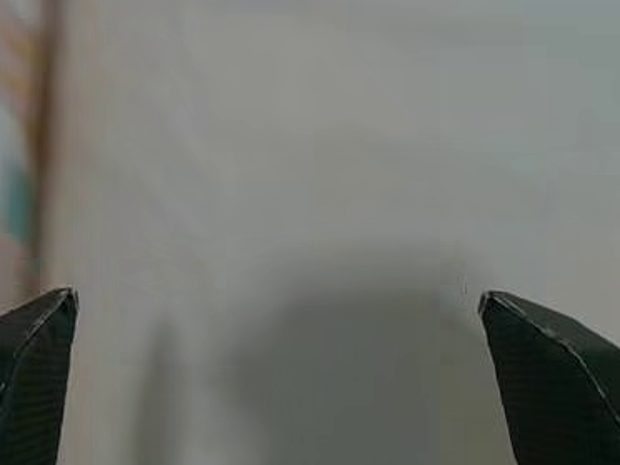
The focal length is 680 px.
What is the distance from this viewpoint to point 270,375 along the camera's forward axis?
0.154 m

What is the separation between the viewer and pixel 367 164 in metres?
0.166

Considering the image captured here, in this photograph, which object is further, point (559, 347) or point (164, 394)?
point (164, 394)

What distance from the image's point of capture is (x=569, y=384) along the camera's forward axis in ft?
0.288

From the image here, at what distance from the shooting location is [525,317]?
0.100m

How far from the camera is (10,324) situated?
0.090m

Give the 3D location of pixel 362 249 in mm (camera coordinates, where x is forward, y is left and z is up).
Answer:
(159, -12, -4)

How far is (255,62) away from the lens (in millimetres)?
177

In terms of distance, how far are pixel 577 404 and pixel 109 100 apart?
15.0 centimetres

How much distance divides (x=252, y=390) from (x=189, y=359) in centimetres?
1.7

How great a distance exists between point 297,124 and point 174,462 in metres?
0.087

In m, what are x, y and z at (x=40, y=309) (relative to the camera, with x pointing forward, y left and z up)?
(0.096, 0.040, -0.011)

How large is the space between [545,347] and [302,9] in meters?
0.119

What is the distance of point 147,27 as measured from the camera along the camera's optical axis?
0.643ft

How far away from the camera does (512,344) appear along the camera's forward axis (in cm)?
10.1

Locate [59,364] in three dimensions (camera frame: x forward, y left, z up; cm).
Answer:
(9.6, 3.7, -1.9)

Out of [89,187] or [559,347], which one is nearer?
[559,347]

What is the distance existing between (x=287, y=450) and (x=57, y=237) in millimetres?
84

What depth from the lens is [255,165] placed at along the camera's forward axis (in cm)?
16.9

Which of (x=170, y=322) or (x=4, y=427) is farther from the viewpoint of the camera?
(x=170, y=322)
